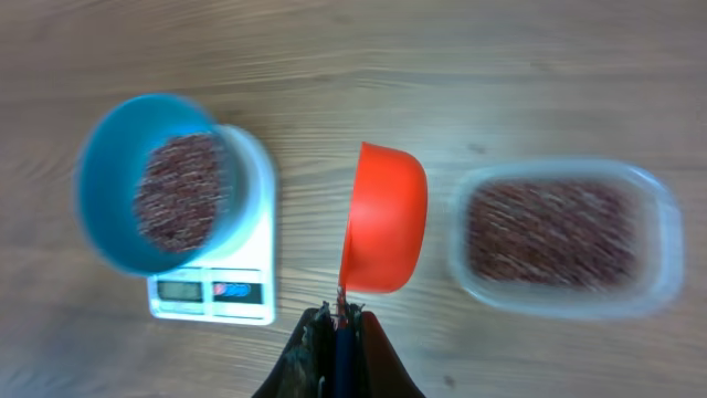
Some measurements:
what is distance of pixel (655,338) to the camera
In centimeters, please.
Maybe 31.7 cm.
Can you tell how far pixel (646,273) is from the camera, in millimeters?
It's roughly 273 mm from the lens.
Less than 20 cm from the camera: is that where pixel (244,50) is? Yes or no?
No
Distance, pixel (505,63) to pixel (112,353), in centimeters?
I get 56.9 cm.
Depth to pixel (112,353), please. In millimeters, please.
Somewhere near 445 mm.
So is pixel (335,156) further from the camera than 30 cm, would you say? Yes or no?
Yes
